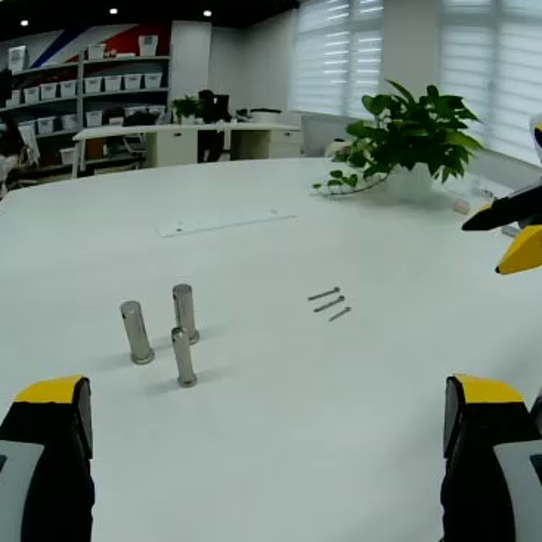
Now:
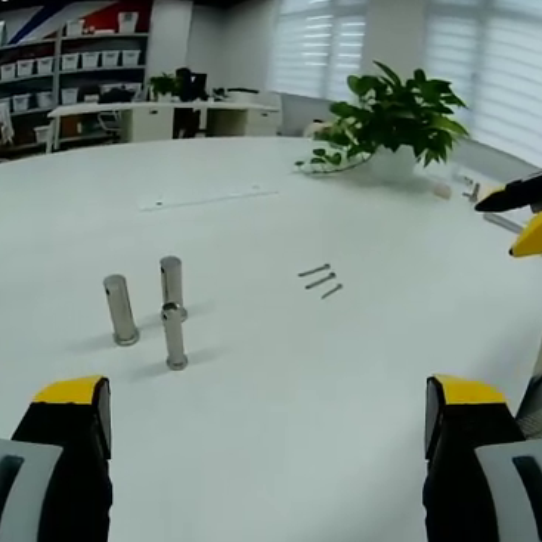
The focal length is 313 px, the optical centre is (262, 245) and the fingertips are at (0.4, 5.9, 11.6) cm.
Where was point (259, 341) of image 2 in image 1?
[267, 363]
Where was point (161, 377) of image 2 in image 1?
[173, 393]
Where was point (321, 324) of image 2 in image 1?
[328, 346]
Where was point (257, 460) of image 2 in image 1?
[261, 474]
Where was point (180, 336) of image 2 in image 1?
[188, 357]
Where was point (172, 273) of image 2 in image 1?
[183, 300]
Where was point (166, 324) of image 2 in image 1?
[175, 346]
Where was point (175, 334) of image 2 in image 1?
[183, 355]
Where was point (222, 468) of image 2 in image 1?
[227, 481]
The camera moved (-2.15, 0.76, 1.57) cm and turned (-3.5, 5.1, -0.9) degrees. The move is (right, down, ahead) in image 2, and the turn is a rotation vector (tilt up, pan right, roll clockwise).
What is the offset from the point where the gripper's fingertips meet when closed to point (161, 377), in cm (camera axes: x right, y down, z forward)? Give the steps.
Same point in image 1: (173, 393)
Lens distortion: too large to triangulate
Depth ≈ 22.9 cm
Right of the camera ≈ -8.2 cm
Down from the camera ≈ 10.7 cm
Offset = (right, down, depth) − fingertips = (-8.2, 10.7, 22.9) − (0.4, 5.9, 11.6) = (-8.6, 4.8, 11.3) cm
Is that point where the fingertips would close? no
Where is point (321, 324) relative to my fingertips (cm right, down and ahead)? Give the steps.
Same point in image 1: (328, 346)
Lens distortion: small
Corrected for the turn = (328, 346) rotated by (3.5, -5.1, 0.9) degrees = (297, 325)
Disparity in x = 297 − 321 = -24 px
Pixels from centre = 297 − 262 = 35 px
Depth = (focal length × move right − pixels from centre × move ahead) ÷ disparity = (313 × (-2.15) − 35 × 1.57) ÷ (-24) = (-672.95 − 54.95) ÷ (-24) = -727.9 ÷ (-24) = 30.3 cm
Right of the camera ≈ 5.9 cm
Down from the camera ≈ 7.9 cm
Offset = (right, down, depth) − fingertips = (5.9, 7.9, 30.3) − (0.4, 5.9, 11.6) = (5.5, 2.0, 18.7) cm
Is that point where the fingertips would close? no
